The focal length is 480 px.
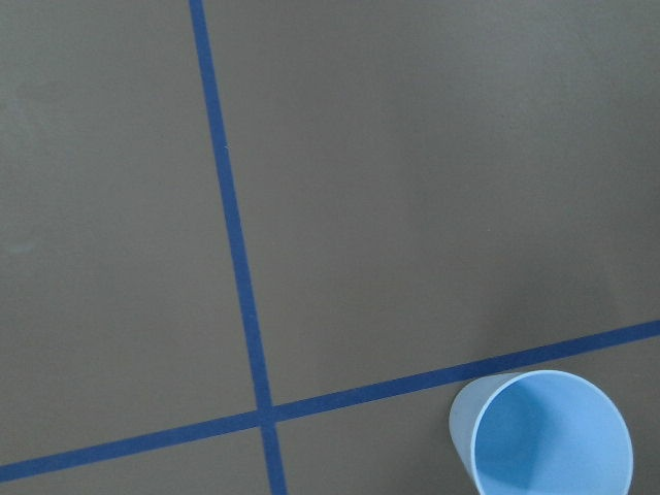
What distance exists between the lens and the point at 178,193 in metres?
0.332

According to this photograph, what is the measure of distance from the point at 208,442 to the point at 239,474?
2.8cm

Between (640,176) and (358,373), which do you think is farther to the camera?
(640,176)

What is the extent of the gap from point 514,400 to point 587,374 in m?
0.053

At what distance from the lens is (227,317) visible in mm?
318

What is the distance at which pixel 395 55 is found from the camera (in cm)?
34.9

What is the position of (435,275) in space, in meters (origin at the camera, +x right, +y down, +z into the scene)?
(0.071, 0.018, 0.324)

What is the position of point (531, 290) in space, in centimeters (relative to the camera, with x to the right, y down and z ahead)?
(13.5, 2.7, 32.2)

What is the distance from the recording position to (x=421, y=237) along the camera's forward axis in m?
0.328

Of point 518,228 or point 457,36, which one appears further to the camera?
point 457,36

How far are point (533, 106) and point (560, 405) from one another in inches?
8.06

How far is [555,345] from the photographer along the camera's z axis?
1.034ft

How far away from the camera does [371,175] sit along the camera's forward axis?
13.19 inches

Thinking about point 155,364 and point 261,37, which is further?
point 261,37

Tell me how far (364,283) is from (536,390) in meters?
0.124

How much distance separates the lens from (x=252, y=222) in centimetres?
32.9

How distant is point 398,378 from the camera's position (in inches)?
12.30

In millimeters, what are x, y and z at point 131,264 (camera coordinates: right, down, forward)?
(-134, 10, 324)

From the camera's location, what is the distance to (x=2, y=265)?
0.324 meters

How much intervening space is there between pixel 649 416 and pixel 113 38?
0.452m

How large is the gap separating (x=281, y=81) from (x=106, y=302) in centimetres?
19.5
